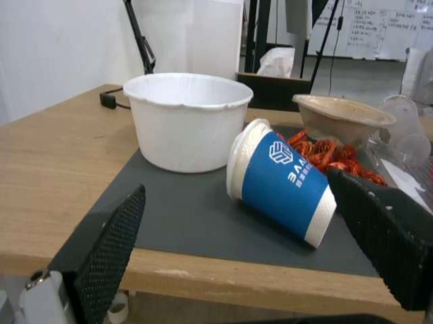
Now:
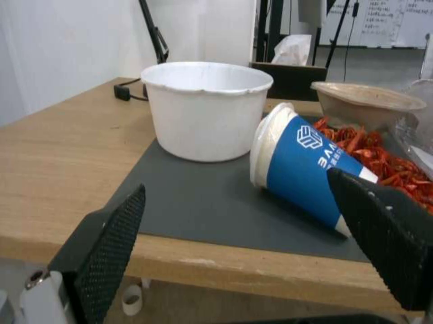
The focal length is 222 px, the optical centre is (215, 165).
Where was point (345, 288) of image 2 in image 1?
[310, 296]
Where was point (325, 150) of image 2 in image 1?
[295, 166]
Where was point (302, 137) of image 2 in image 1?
[274, 153]
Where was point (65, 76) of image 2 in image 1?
[51, 82]
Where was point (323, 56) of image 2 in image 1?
[310, 65]
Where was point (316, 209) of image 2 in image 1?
[286, 221]
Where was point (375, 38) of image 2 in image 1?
[360, 50]
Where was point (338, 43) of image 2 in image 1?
[324, 54]
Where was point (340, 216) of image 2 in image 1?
[308, 228]
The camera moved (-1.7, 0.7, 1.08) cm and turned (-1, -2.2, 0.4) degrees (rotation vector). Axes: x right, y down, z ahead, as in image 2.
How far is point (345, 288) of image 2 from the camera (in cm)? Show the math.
Match in image 1: (310, 296)
Lens distortion: small, but non-square pixels can throw off triangulation
Estimated depth: about 19.4 cm
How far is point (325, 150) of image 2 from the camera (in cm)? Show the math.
Match in image 1: (295, 166)
Lens distortion: small
With the camera's turn undone = (295, 166) rotated by (1, 2.2, -0.4) degrees = (305, 162)
Disparity in x = 305 - 325 = -20 px
Pixels from centre = 305 - 215 = 90 px
Depth = (focal length * move right - pixels from centre * move ahead) / disparity = (222 * (-1.7) - 90 * 1.08) / (-20) = (-377.4 - 97.2) / (-20) = -474.6 / (-20) = 23.7 cm
